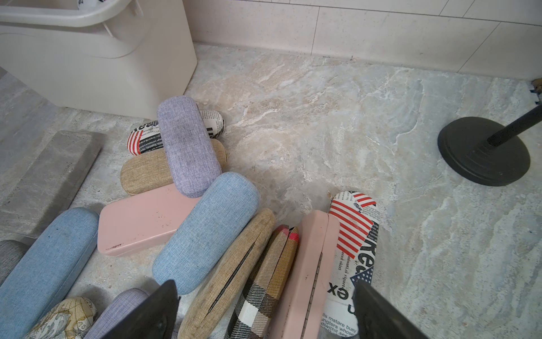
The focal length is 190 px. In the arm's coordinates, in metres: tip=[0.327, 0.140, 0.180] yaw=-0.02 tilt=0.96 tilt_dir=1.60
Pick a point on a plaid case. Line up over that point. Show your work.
Plaid case: pixel (258, 299)
Going straight down, the gripper lands at: (269, 290)
Error right in the picture: about -0.011 m
Error up in the picture: about -0.007 m
Picture right, in the arm's axes = (cos(yaw), sin(yaw)) = (cos(-0.02), sin(-0.02)) = (1.000, -0.020)
Picture up, in the arm's axes = (-sin(yaw), cos(yaw)) = (0.020, 1.000)
Move = error right * picture right + error up * picture up = -0.011 * (1.000, -0.020) + (-0.007) * (0.020, 1.000) = (-0.011, -0.007) m
New position = tip + move = (0.327, 0.140) + (-0.011, -0.007) = (0.316, 0.133) m
Length of the move = sqrt((-0.011)^2 + (-0.007)^2) = 0.013 m
Lined up to begin with (within 0.02 m)? 0.013 < 0.02, so yes
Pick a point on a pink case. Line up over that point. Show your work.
Pink case: pixel (140, 220)
Going straight down, the gripper lands at: (269, 290)
Error right in the picture: about -0.177 m
Error up in the picture: about 0.076 m
Picture right, in the arm's axes = (cos(yaw), sin(yaw)) = (cos(-0.02), sin(-0.02)) = (1.000, -0.020)
Picture up, in the arm's axes = (-sin(yaw), cos(yaw)) = (0.020, 1.000)
Move = error right * picture right + error up * picture up = -0.177 * (1.000, -0.020) + 0.076 * (0.020, 1.000) = (-0.175, 0.080) m
New position = tip + move = (0.327, 0.140) + (-0.175, 0.080) = (0.152, 0.220) m
Length of the move = sqrt((-0.175)^2 + 0.080^2) = 0.192 m
Lined up to begin with (within 0.02 m)? 0.192 >= 0.02, so no
